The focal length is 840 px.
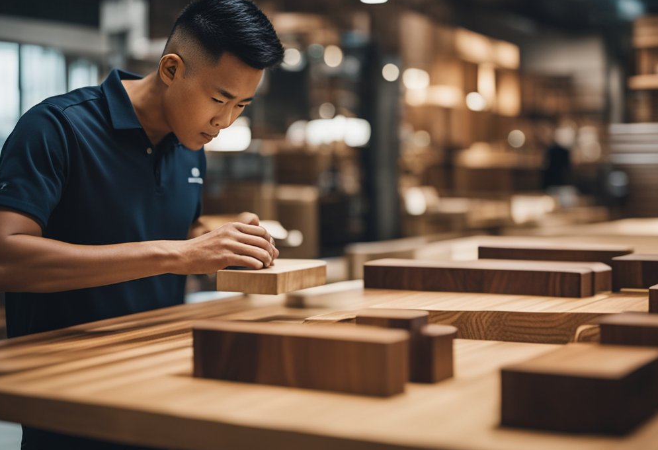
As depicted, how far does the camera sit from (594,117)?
13885 millimetres

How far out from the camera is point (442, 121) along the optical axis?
1003 centimetres

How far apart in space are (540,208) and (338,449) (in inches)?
340

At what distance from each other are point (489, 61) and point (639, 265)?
9665 millimetres

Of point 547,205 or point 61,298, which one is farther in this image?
point 547,205

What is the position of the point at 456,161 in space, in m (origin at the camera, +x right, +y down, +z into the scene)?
(1.64, -0.81, 10.77)

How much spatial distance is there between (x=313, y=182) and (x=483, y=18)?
453 centimetres

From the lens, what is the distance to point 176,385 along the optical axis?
3.28ft

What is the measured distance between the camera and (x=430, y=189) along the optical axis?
34.6ft

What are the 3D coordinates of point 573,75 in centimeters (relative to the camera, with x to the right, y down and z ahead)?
(409, -251, 1395)

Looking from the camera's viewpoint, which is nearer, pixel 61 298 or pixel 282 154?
pixel 61 298

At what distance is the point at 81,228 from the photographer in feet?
5.57

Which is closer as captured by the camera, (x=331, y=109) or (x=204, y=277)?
(x=204, y=277)

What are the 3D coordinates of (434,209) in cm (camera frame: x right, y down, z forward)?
(118, -18, 935)

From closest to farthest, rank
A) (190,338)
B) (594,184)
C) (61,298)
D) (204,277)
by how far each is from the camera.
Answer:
(190,338) → (61,298) → (204,277) → (594,184)

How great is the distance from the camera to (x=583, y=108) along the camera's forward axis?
1380 centimetres

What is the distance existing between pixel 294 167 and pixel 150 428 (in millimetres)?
10094

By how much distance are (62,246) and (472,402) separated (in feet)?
2.56

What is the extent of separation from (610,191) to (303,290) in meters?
5.39

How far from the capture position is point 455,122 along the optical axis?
10.2 metres

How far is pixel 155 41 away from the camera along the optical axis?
37.2 feet

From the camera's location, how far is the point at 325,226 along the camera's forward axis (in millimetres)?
10540

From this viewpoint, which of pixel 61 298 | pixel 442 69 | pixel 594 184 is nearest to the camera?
pixel 61 298
